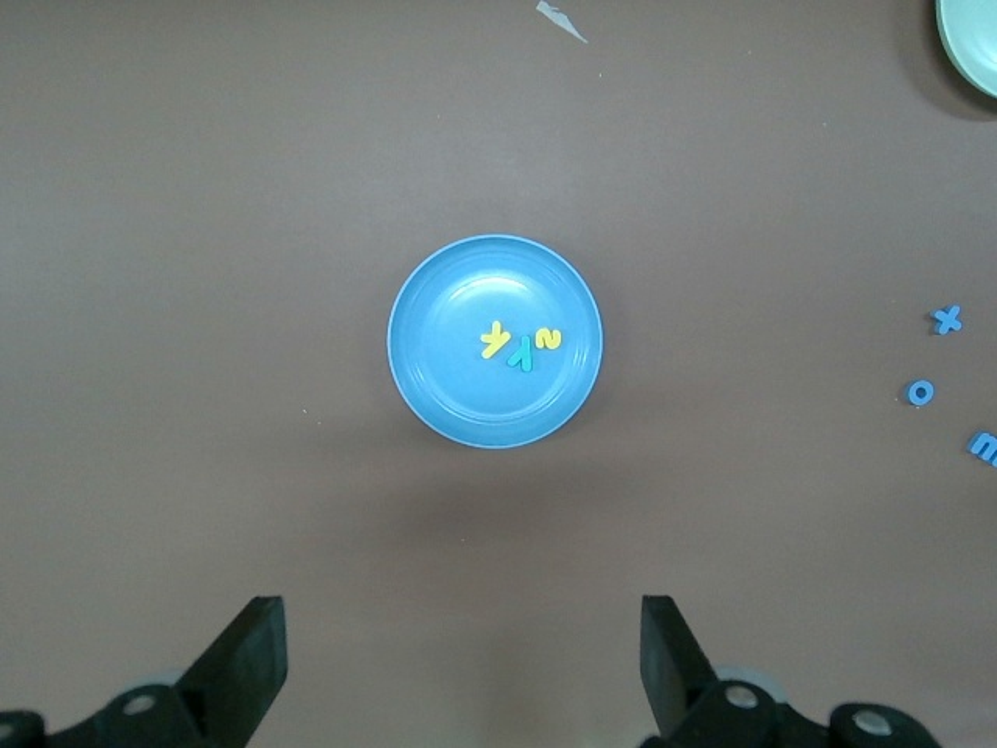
gripper lateral delta to the blue plate seen at (x=450, y=351): Left: 0.040 meters
the blue plate seen at (x=450, y=351) above/below tool axis (wrist cam): Up: 0.054 meters
end effector to the blue plate seen at (x=450, y=351) axial: 0.415 meters
